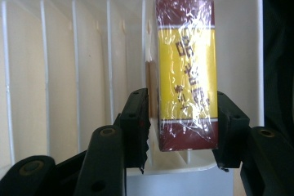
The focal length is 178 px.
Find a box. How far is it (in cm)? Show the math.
Pixel: (187, 81)
Opposite edges: (159, 75), (217, 74)
Size in pixels = √((217 - 159)² + (75 - 74)²) = 58 px
Actual size ≈ 2.4 cm
Distance = focal length × actual size / size in pixels = 178 × 2.4 / 58 = 7.4 cm
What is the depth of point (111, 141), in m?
0.07
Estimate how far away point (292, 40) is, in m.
0.25
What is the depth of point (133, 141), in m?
0.08
